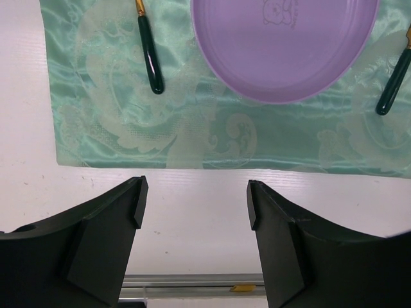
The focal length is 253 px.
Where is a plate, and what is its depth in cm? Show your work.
Location: (282, 51)
Edges: (202, 51), (361, 51)
Size in the image = 361 - 202 = 159 px
Real size ~ 17.8 cm
Distance from the camera = focal length * real size / size in the image = 253 * 17.8 / 159 = 28.3 cm
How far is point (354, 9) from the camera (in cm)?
27.6
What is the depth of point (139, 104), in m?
0.302
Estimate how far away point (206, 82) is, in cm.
29.7
